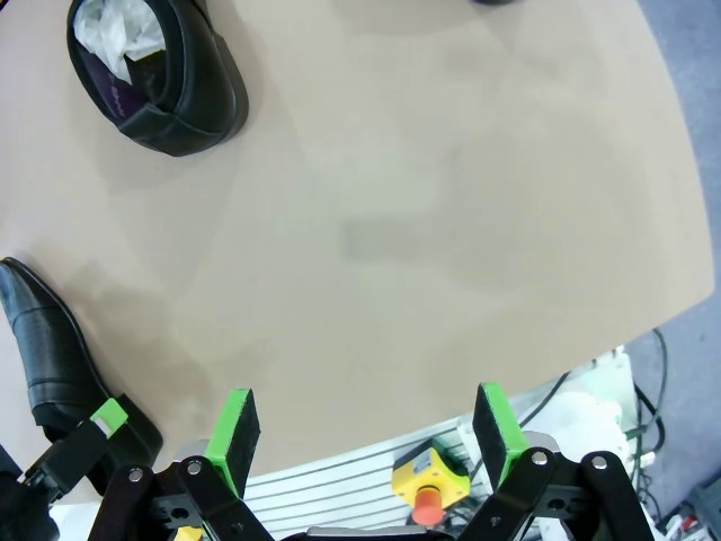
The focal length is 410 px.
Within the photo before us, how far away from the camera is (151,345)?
34.5 cm

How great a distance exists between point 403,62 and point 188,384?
32.9 cm

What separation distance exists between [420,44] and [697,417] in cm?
196.0

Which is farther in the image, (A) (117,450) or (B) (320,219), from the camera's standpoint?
(A) (117,450)

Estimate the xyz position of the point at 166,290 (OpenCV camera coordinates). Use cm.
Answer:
(-16.6, 1.0, 32.4)

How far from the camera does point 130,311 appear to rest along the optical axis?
33.6cm

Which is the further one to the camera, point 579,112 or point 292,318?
point 292,318

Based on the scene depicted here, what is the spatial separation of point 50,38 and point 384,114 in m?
0.33

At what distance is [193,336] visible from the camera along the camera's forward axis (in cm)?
33.6

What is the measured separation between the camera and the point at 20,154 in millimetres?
294

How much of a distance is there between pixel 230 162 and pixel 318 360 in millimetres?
170

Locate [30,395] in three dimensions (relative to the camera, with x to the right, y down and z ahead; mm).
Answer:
(-314, 111, 289)

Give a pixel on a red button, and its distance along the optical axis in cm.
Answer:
(428,511), 43.3 cm

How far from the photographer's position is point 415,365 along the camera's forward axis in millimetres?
323

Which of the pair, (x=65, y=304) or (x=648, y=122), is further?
(x=65, y=304)

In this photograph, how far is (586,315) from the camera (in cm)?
29.4

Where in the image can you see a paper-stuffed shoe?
(158, 72)

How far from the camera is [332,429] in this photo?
355 mm

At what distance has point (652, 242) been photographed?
0.27 metres
